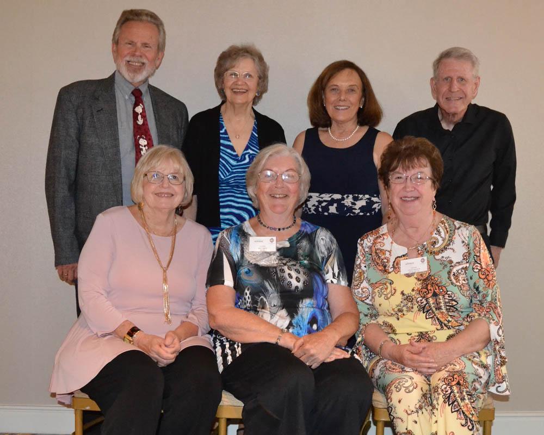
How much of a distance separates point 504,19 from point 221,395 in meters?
2.91

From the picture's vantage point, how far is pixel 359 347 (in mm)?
2596

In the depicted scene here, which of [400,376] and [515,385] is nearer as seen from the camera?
[400,376]

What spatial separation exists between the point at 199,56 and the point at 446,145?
5.37 ft

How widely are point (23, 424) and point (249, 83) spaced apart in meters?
2.62

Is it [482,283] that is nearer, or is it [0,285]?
[482,283]

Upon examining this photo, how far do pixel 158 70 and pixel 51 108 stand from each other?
0.72m

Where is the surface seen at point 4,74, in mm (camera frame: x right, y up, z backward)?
(-1695, 905, -3637)

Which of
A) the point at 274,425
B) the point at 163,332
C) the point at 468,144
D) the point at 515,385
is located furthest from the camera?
the point at 515,385

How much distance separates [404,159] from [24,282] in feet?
8.39

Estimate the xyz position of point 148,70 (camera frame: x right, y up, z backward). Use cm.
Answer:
(-68, 81, -317)

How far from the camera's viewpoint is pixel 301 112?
3.74m

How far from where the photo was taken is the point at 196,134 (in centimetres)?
319

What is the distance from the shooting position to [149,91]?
3258mm

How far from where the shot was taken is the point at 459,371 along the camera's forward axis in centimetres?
231

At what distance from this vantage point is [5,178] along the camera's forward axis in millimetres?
3686

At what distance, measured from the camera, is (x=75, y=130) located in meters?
3.02

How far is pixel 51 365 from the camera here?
12.3 ft

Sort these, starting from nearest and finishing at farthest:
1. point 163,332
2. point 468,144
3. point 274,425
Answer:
point 274,425, point 163,332, point 468,144

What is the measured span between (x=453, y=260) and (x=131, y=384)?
4.75ft

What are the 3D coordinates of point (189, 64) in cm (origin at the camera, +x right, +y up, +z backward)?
(-53, 98, -368)

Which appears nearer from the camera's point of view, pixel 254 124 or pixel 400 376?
pixel 400 376

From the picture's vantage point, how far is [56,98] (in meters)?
3.68
